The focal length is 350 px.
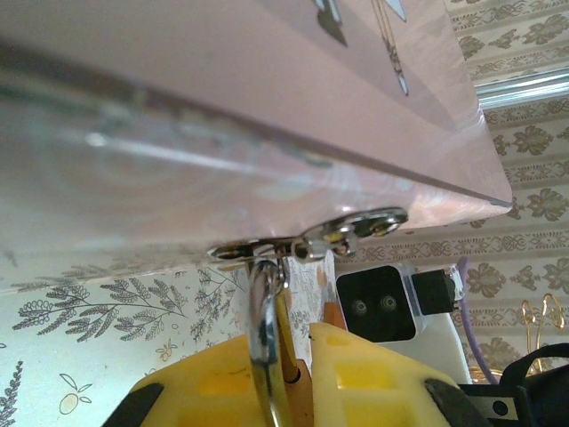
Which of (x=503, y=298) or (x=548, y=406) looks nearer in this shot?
(x=548, y=406)

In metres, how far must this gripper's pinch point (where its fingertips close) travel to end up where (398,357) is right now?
0.03

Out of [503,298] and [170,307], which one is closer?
[170,307]

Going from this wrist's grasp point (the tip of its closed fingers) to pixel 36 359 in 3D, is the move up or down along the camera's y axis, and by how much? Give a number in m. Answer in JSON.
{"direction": "down", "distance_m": 0.023}

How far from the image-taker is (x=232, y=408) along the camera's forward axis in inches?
2.30

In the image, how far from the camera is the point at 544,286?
0.65 meters

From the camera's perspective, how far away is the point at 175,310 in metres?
0.22

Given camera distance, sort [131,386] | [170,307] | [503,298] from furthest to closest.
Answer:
1. [503,298]
2. [170,307]
3. [131,386]

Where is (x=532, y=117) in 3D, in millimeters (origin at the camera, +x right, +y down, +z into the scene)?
(522, -205, 731)

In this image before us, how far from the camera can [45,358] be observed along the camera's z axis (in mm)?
139

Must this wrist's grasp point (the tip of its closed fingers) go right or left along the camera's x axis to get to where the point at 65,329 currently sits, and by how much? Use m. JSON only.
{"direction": "left", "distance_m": 0.098}

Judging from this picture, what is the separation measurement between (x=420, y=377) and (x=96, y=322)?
15.5cm

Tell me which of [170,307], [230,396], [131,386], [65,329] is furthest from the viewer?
[170,307]

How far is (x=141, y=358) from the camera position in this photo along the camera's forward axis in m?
0.19

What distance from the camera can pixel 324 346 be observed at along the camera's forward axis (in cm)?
7.7

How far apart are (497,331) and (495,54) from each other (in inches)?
21.07

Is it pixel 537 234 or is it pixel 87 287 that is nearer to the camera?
pixel 87 287

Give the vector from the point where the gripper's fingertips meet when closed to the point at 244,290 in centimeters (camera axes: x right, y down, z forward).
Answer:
(-4.2, 3.6, 22.4)

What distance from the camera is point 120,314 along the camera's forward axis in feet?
0.58

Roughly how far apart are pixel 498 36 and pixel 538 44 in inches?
3.53

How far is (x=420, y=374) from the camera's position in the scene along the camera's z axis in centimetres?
6.5

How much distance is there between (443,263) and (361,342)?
0.71m

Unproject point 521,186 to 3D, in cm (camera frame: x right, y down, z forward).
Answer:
(48.0, -5.7, 70.4)

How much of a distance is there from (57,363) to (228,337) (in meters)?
0.15

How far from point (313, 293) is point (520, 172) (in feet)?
1.70

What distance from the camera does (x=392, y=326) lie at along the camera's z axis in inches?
7.46

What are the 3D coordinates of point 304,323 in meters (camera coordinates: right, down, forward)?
(0.024, 0.153, 0.484)
